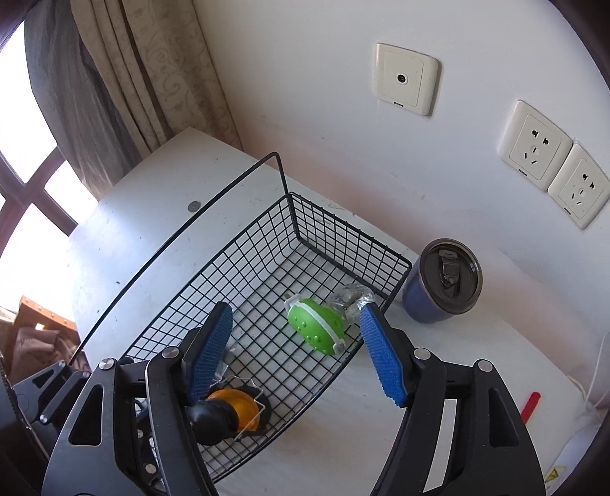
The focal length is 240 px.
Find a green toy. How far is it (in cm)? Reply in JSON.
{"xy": [316, 322], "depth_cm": 20.4}
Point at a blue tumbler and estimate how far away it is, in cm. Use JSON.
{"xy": [443, 285], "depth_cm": 18.6}
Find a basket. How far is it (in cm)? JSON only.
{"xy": [297, 247], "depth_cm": 32.0}
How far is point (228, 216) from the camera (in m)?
0.36
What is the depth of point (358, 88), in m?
0.28
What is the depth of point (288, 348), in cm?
25.5
